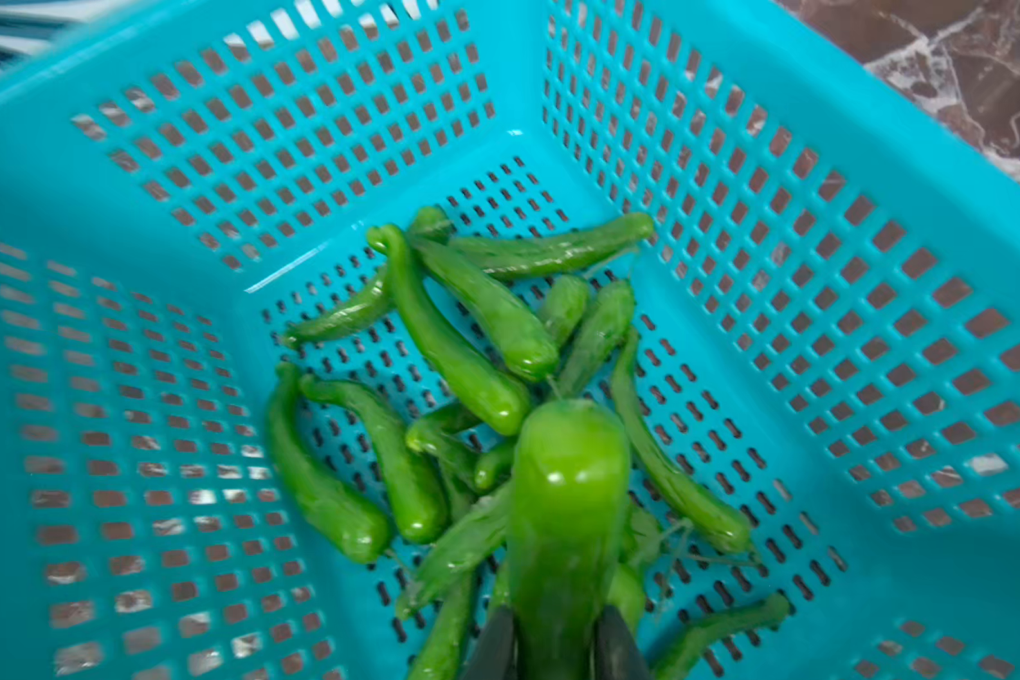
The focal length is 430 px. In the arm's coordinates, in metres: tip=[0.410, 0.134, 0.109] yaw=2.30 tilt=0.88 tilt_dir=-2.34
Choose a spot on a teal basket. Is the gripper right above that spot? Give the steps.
Teal basket: pixel (911, 379)
Where the gripper would land: (554, 627)
Offset right in the image ≈ 0.112 m
Offset up in the image ≈ 0.065 m
Image right, in the arm's axes = (cos(yaw), sin(yaw)) = (cos(2.30), sin(2.30)) = (-0.666, 0.746)
Image up, in the arm's axes = (-sin(yaw), cos(yaw)) = (-0.746, -0.666)
Move = offset right × image right + offset up × image up = 0.112 × (-0.666, 0.746) + 0.065 × (-0.746, -0.666) = (-0.123, 0.040) m
Target = tip + move = (0.410, 0.134) + (-0.123, 0.040) = (0.287, 0.174) m
Distance to move = √((-0.123)² + 0.040²) = 0.129 m
Lined up (within 0.02 m)? 0.129 ≥ 0.02, so no
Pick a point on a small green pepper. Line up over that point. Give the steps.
Small green pepper: pixel (487, 390)
Where the gripper would land: (554, 627)
Offset right in the image ≈ -0.033 m
Offset up in the image ≈ 0.075 m
Image right, in the arm's axes = (cos(yaw), sin(yaw)) = (cos(2.30), sin(2.30)) = (-0.666, 0.746)
Image up, in the arm's axes = (-sin(yaw), cos(yaw)) = (-0.746, -0.666)
Move = offset right × image right + offset up × image up = -0.033 × (-0.666, 0.746) + 0.075 × (-0.746, -0.666) = (-0.034, -0.075) m
Target = tip + move = (0.410, 0.134) + (-0.034, -0.075) = (0.376, 0.059) m
Distance to move = √((-0.034)² + (-0.075)²) = 0.082 m
Lined up already (within 0.02 m)? 0.082 ≥ 0.02, so no
